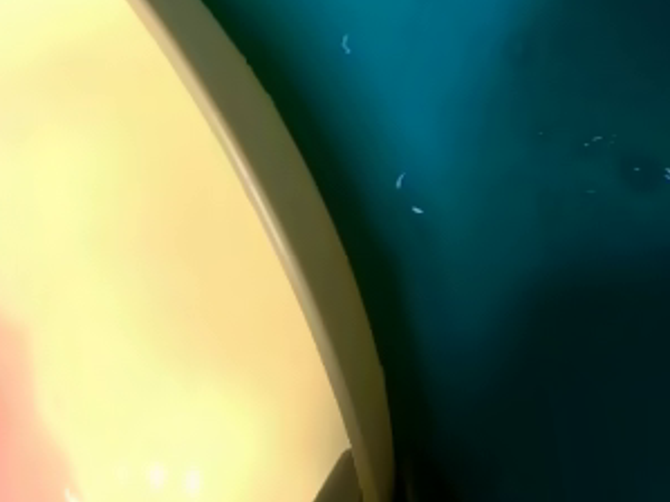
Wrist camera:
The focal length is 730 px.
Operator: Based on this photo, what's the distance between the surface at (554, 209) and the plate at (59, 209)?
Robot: roughly 0.080 m
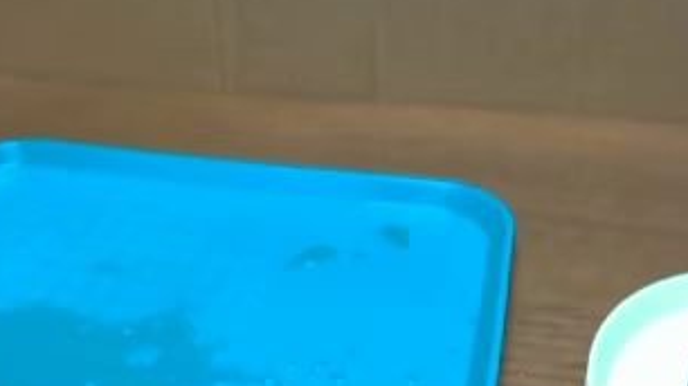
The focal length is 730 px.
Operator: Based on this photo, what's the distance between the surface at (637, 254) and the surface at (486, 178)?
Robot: roughly 0.121 m
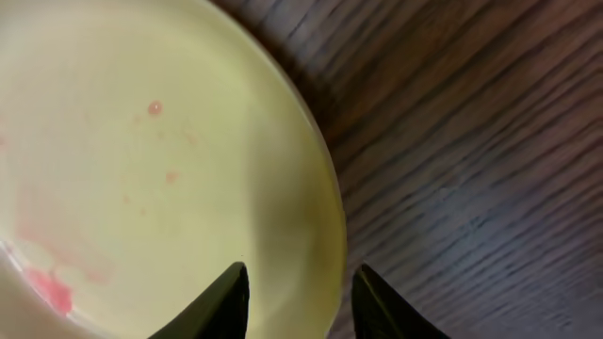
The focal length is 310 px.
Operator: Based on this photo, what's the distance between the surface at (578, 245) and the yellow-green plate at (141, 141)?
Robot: roughly 0.174 m
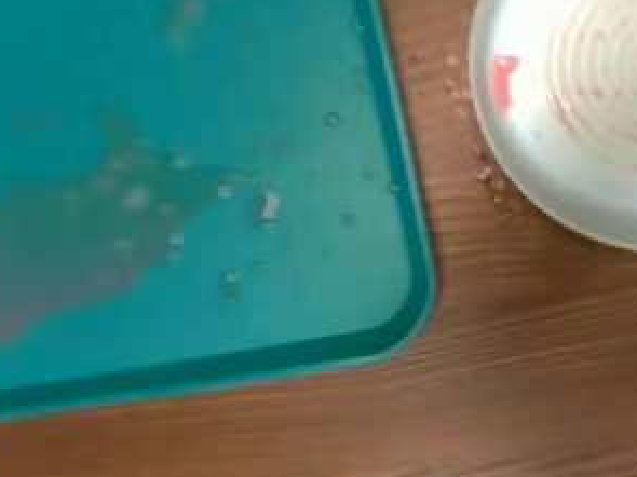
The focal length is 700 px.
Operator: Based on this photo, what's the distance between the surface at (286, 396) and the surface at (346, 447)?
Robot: roughly 0.047 m
